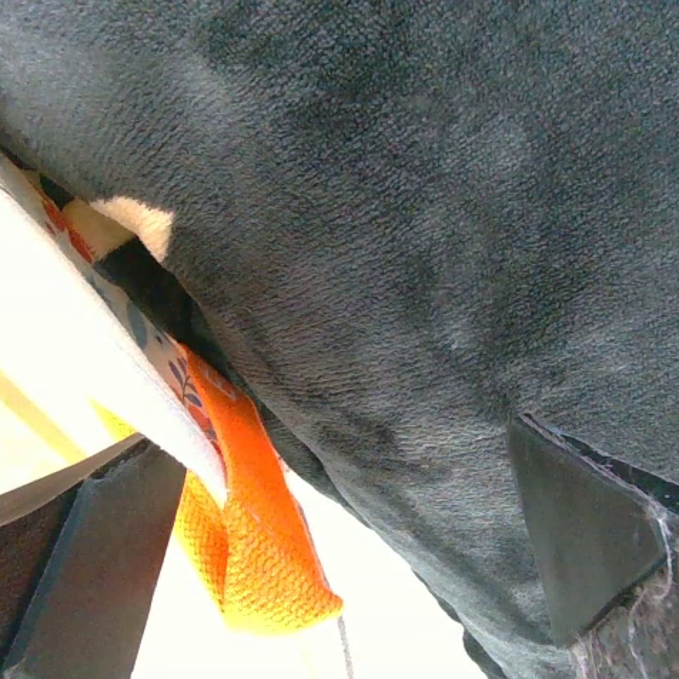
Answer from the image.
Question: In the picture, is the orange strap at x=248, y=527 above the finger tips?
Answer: No.

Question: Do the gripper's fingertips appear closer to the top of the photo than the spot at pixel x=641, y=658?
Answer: Yes.

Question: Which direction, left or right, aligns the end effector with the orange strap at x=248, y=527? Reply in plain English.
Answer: To center on the orange strap at x=248, y=527, the arm must translate left.

